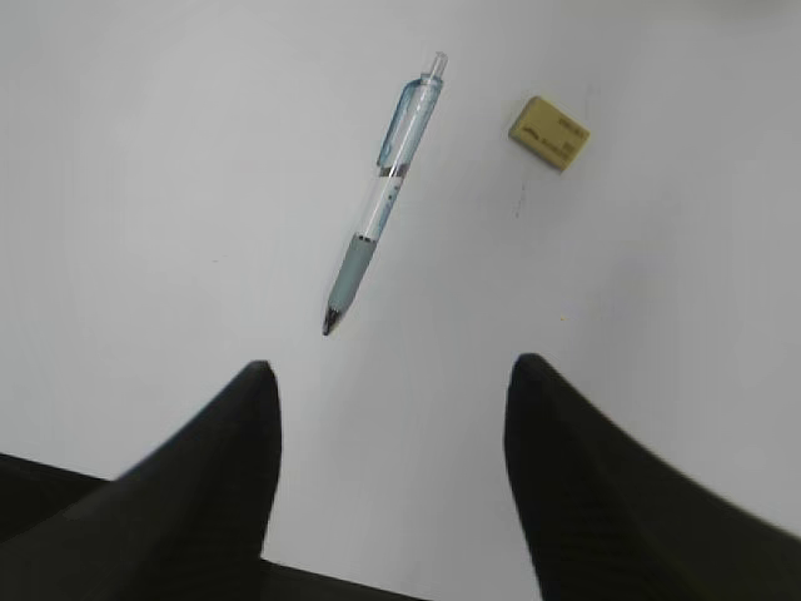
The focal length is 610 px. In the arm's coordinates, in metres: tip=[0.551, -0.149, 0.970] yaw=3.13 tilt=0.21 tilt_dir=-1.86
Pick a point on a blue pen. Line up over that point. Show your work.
Blue pen: pixel (421, 93)
Going straight down, the gripper lands at: (367, 245)
Error right in the picture ≈ 0.025 m
Error up in the picture ≈ 0.070 m
Picture right, in the arm's axes = (cos(yaw), sin(yaw)) = (cos(3.13), sin(3.13)) = (-1.000, 0.012)
Picture up, in the arm's axes = (-sin(yaw), cos(yaw)) = (-0.012, -1.000)
Move = error right × picture right + error up × picture up = 0.025 × (-1.000, 0.012) + 0.070 × (-0.012, -1.000) = (-0.026, -0.070) m
New position = tip + move = (0.551, -0.149) + (-0.026, -0.070) = (0.525, -0.219) m
Distance to move = √((-0.026)² + (-0.070)²) = 0.075 m
Lined up before moving (within 0.02 m)? 0.075 ≥ 0.02, so no
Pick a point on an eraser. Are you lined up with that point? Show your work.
Eraser: pixel (552, 134)
Going straight down, the gripper lands at: (367, 245)
Error right in the picture ≈ 0.088 m
Error up in the picture ≈ 0.052 m
Picture right, in the arm's axes = (cos(yaw), sin(yaw)) = (cos(3.13), sin(3.13)) = (-1.000, 0.012)
Picture up, in the arm's axes = (-sin(yaw), cos(yaw)) = (-0.012, -1.000)
Move = error right × picture right + error up × picture up = 0.088 × (-1.000, 0.012) + 0.052 × (-0.012, -1.000) = (-0.089, -0.051) m
New position = tip + move = (0.551, -0.149) + (-0.089, -0.051) = (0.462, -0.200) m
Distance to move = √((-0.089)² + (-0.051)²) = 0.103 m
Lined up (within 0.02 m)? 0.103 ≥ 0.02, so no
